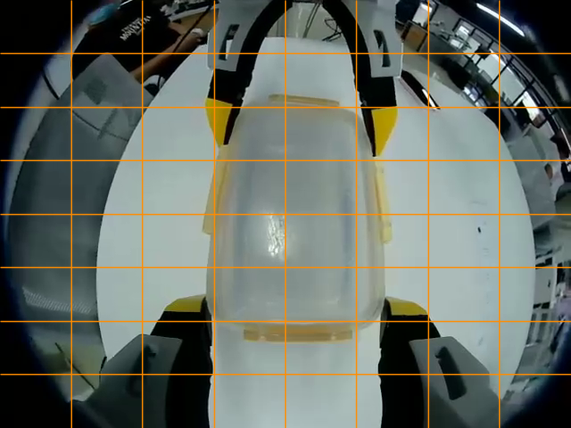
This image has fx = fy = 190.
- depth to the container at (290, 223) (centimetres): 16.7
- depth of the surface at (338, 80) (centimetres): 26.2
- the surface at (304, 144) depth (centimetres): 18.8
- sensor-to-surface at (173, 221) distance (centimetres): 17.2
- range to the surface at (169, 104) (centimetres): 22.4
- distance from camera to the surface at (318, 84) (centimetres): 25.3
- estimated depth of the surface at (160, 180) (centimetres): 18.4
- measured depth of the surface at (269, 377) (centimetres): 13.6
